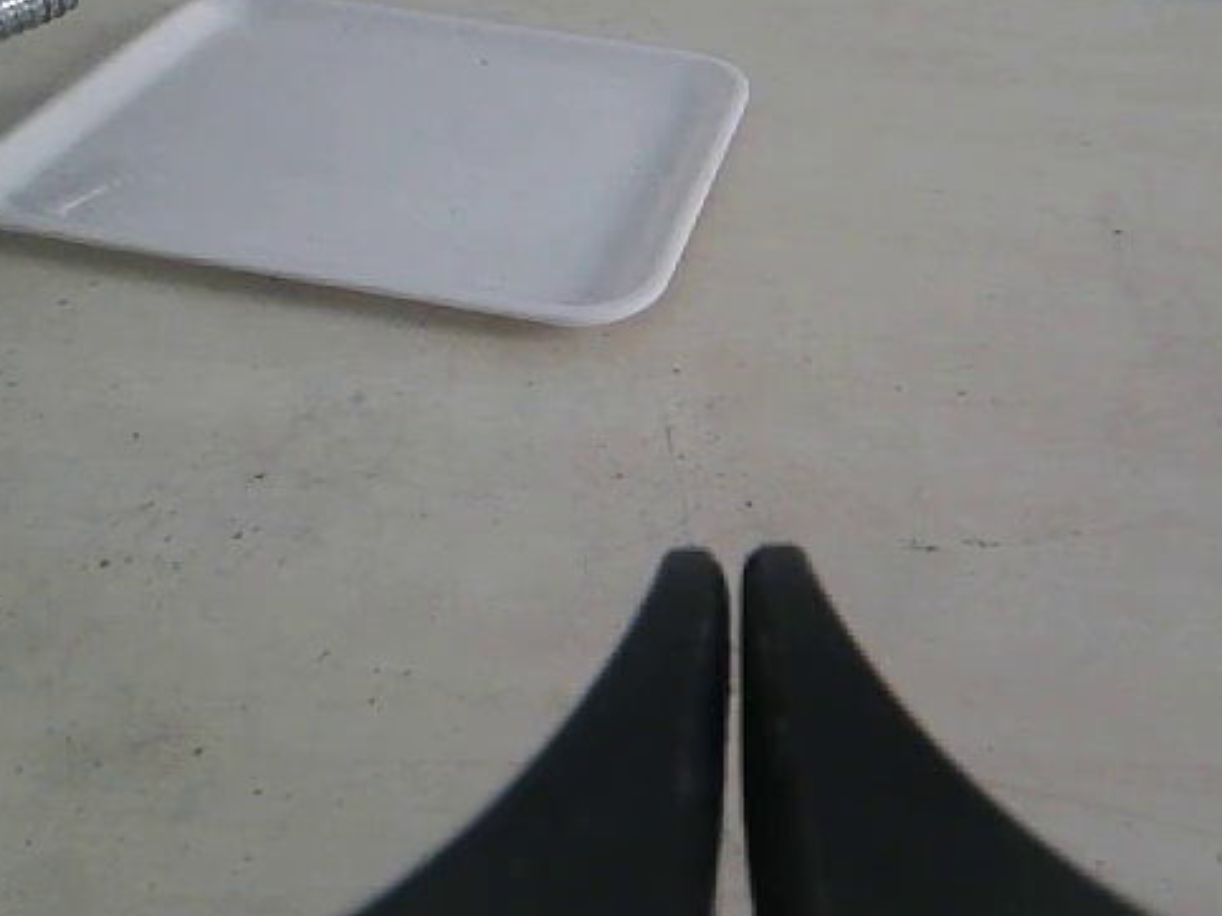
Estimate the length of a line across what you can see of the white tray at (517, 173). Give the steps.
Actual size ≈ 26.2 cm
Edge pixels: (61, 94), (702, 201)
Size in the image = √((702 - 61)² + (201 - 94)²) = 650 px
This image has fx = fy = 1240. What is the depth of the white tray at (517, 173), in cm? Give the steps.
Distance = focal length × actual size / size in the image = 1240 × 26.2 / 650 = 50.0 cm
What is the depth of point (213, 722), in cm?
28.6
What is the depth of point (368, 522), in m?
0.337
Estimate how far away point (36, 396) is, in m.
0.370
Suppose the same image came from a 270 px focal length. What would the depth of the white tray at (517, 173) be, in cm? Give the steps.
Distance = focal length × actual size / size in the image = 270 × 26.2 / 650 = 10.9 cm
